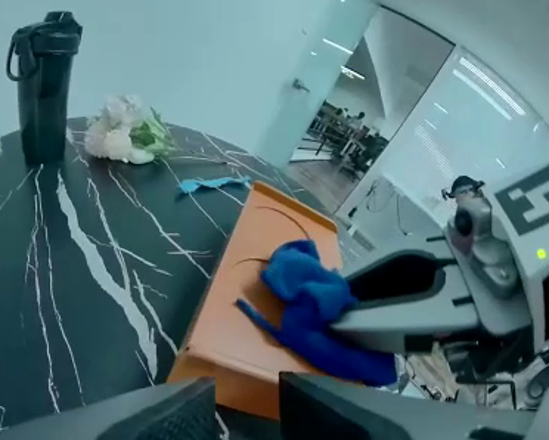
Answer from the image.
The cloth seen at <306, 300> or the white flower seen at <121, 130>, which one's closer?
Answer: The cloth.
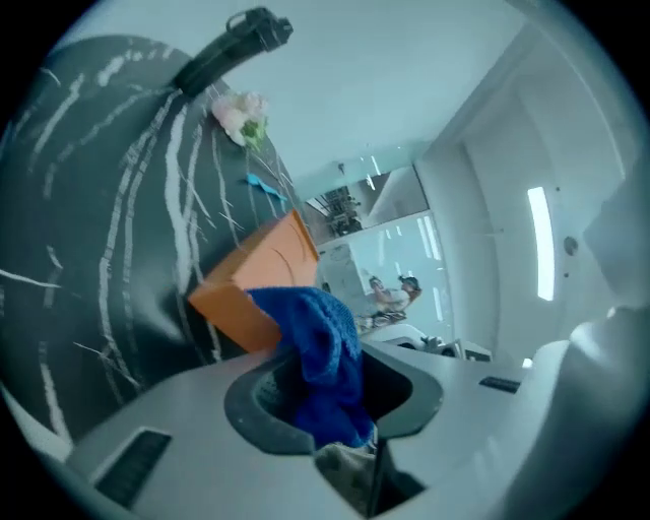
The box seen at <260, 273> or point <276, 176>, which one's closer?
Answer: The box seen at <260, 273>.
